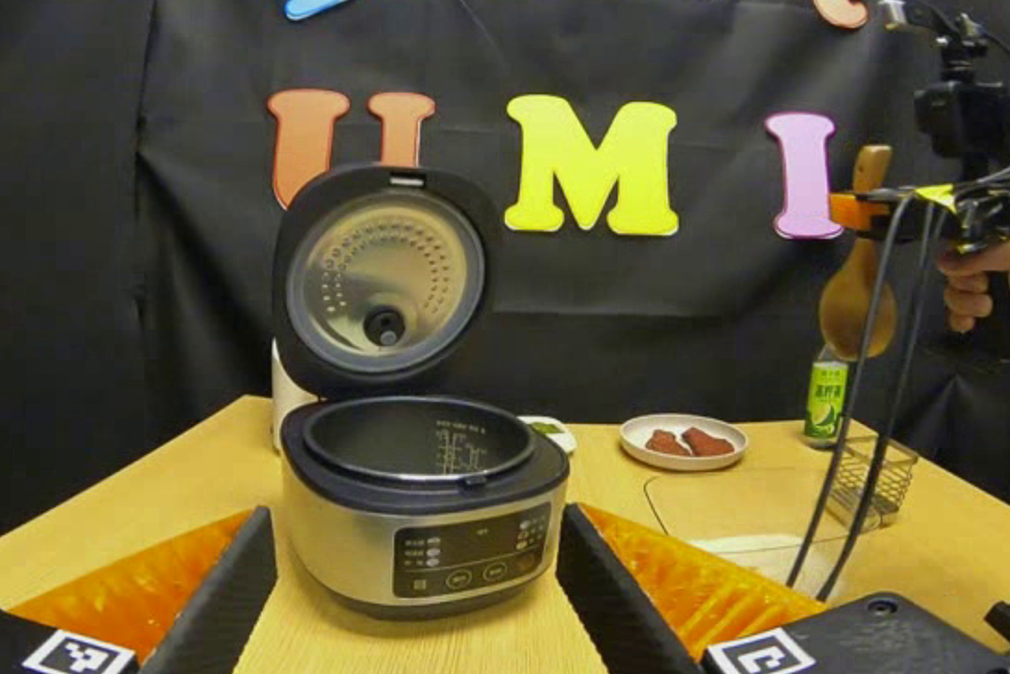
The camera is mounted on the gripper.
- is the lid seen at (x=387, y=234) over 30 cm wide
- no
